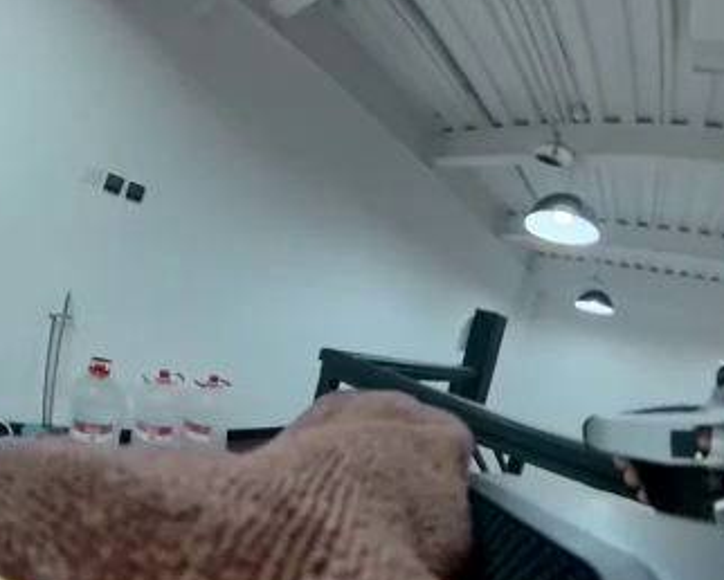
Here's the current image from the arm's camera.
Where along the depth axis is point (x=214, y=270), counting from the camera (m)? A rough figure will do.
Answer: 1.9 m
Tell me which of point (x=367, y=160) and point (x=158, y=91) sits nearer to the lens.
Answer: point (x=158, y=91)
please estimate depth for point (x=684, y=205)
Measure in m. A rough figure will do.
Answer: 2.2 m
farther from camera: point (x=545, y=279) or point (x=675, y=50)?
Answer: point (x=545, y=279)
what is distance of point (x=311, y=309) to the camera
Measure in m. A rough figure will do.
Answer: 2.3 m
